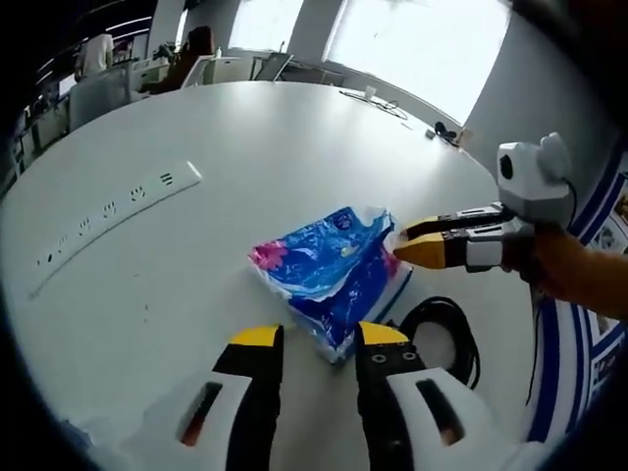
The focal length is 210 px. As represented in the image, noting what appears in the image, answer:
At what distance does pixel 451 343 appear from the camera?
6.19 inches

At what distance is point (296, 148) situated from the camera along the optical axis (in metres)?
0.32

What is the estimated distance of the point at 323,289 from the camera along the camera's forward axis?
0.444ft

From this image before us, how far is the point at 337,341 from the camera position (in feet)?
0.43

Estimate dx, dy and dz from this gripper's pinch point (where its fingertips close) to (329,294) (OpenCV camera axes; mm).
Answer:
(9, -10, 8)

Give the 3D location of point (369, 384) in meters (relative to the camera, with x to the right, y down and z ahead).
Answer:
(0.019, 0.058, 0.063)

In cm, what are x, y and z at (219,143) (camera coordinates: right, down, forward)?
(-15.4, -13.9, 27.2)

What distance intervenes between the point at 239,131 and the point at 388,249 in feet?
1.00

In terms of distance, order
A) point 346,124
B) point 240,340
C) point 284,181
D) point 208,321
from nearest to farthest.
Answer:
1. point 240,340
2. point 208,321
3. point 284,181
4. point 346,124

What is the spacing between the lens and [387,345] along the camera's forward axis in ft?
0.28

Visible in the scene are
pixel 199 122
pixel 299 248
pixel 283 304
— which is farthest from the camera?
pixel 199 122

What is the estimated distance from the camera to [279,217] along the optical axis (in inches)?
8.16

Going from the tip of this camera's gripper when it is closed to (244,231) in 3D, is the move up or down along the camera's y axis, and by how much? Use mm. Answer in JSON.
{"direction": "up", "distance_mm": 53}

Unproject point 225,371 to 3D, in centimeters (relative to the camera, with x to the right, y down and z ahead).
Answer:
(-3.8, 5.5, 6.4)

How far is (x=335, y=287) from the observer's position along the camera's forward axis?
13.9 centimetres

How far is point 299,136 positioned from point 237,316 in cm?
32.5

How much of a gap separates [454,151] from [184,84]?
1.82 meters

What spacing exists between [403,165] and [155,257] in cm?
46.3

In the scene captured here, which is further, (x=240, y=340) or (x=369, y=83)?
(x=369, y=83)

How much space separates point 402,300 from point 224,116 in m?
0.45

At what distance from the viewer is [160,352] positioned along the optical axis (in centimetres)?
9.3

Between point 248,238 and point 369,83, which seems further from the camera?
point 369,83

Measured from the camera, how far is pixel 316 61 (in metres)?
1.85

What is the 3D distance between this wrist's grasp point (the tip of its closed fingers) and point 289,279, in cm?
3.6

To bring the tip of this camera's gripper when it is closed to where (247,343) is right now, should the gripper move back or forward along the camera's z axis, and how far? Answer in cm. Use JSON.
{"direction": "back", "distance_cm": 3.9}

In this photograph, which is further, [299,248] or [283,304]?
[299,248]

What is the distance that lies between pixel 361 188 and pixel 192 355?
278 mm
